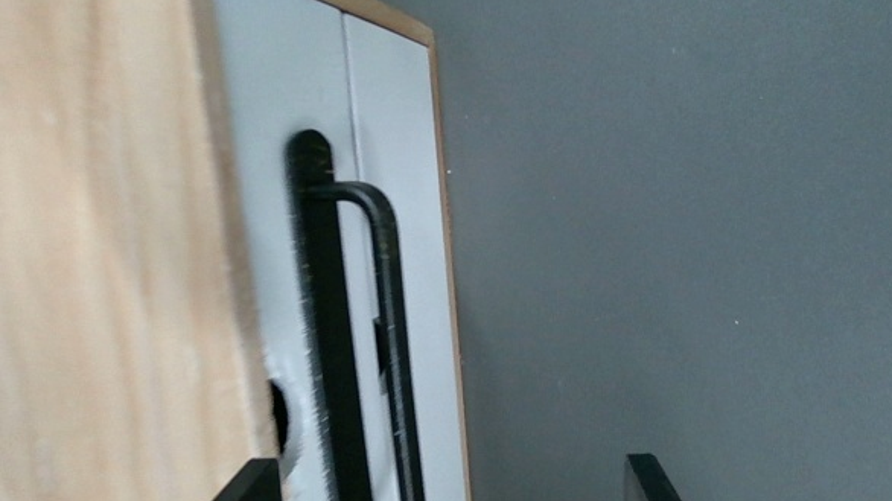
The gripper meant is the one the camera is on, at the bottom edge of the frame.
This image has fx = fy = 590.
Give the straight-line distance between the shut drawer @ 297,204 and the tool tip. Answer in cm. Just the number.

12.1

